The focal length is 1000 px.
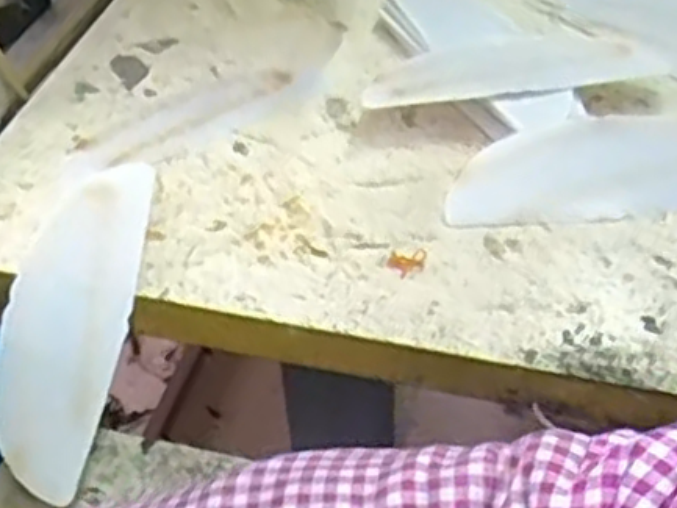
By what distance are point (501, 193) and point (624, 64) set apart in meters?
0.16

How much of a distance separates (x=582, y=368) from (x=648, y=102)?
272 millimetres

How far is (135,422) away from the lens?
1.49 metres

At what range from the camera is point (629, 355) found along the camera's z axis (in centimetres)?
56.4

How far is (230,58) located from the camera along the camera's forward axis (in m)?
0.80

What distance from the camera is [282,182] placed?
68.3cm

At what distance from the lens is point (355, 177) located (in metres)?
0.69

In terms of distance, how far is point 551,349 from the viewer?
56.9 cm

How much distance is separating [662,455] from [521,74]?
1.557ft

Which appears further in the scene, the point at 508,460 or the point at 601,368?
the point at 601,368

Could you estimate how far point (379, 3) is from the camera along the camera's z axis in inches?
33.61

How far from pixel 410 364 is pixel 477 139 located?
21.0 centimetres

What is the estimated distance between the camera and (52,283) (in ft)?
1.98

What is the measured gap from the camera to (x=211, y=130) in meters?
0.73

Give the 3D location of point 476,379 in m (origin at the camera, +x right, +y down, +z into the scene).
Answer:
(0.078, 0.071, 0.575)

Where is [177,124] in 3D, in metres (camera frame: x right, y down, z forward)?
(-0.120, -0.096, 0.739)

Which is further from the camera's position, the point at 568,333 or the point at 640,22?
the point at 640,22

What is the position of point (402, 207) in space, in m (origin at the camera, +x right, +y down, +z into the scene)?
(0.042, -0.031, 0.662)

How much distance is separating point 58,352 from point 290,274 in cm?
14.6

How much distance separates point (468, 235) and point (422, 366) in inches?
4.03

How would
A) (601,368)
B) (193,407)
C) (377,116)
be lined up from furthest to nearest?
(193,407), (377,116), (601,368)

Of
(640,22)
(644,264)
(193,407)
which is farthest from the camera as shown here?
(193,407)
